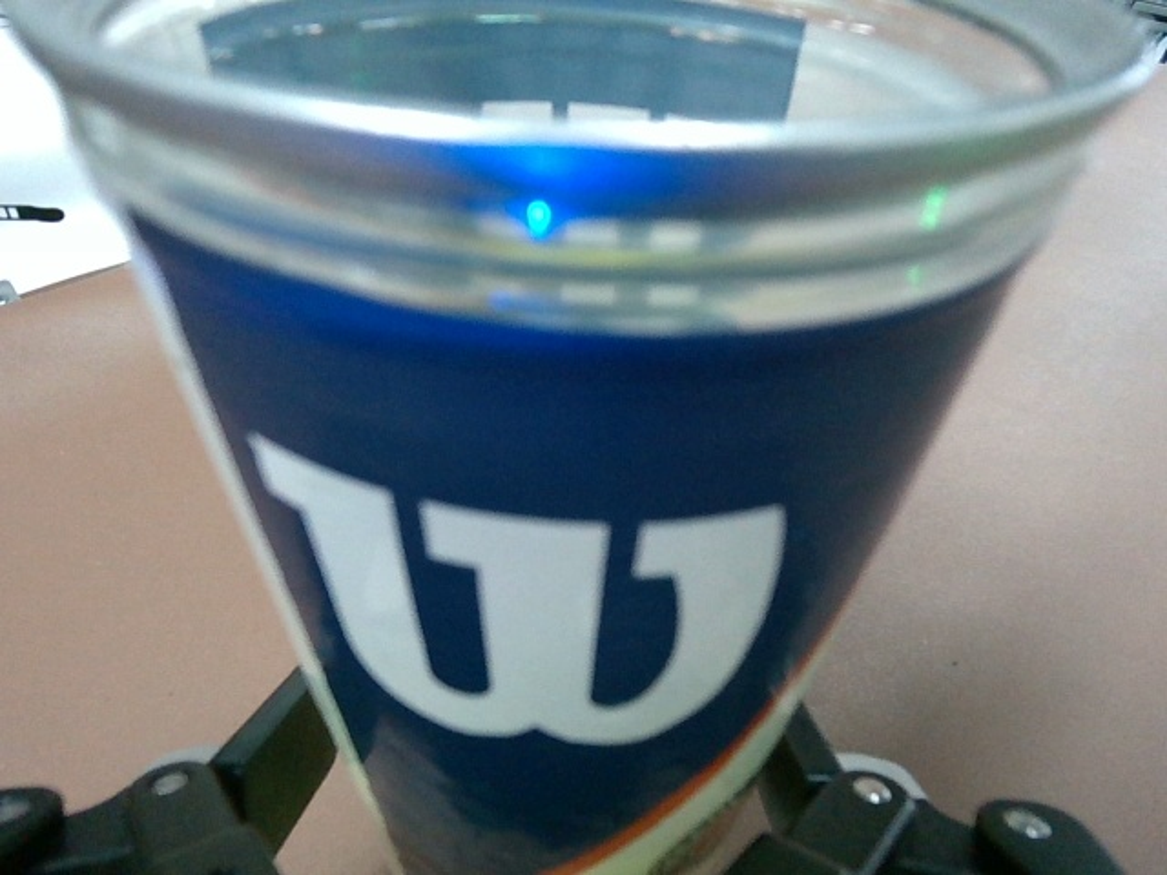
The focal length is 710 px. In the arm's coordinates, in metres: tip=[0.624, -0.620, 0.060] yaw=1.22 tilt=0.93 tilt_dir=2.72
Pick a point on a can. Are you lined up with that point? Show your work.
Can: at (546, 438)
Where the gripper would land if it went straight down: (544, 712)
Gap right in the image: about -0.002 m
Gap up in the image: about 0.029 m
Image right, in the arm's axes = (cos(yaw), sin(yaw)) = (cos(1.22), sin(1.22)) = (0.344, 0.939)
Image up, in the arm's axes = (-sin(yaw), cos(yaw)) = (-0.939, 0.344)
Move = gap right * image right + gap up * image up = -0.002 * (0.344, 0.939) + 0.029 * (-0.939, 0.344) = (-0.028, 0.008) m
Goal = tip + move = (0.624, -0.620) + (-0.028, 0.008) = (0.596, -0.612) m
Distance to move = sqrt((-0.028)^2 + 0.008^2) = 0.029 m
Lined up (within 0.02 m)? 0.029 >= 0.02, so no
